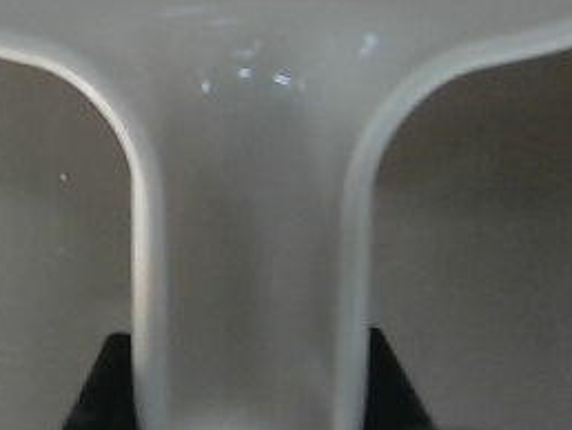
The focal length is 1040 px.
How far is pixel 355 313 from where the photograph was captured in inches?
5.55

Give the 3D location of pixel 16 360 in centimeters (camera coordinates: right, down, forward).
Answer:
(-5.5, 3.0, 21.1)

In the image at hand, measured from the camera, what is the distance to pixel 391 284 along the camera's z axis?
0.211 metres

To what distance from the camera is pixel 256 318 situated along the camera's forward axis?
14.2 centimetres

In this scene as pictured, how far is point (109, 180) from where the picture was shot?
0.199 meters

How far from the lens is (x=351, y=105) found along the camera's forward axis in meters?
0.144

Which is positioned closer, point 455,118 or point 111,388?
point 111,388

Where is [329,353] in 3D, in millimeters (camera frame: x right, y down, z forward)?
(6, 18, 140)

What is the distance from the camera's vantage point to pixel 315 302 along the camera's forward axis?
14.1 centimetres

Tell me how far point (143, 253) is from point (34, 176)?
0.214ft

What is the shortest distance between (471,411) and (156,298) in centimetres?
10.3

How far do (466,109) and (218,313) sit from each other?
3.11 inches

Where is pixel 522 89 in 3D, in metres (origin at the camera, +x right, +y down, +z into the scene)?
(0.044, -0.023, 0.198)

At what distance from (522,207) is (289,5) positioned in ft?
0.259

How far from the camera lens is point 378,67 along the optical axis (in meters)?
0.143

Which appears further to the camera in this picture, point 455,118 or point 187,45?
point 455,118

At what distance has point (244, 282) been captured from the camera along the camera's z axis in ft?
0.465

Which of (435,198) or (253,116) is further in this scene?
(435,198)

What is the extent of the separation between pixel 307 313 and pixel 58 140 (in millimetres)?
76

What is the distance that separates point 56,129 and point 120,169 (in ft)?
0.048

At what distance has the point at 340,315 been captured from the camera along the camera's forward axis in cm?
14.1
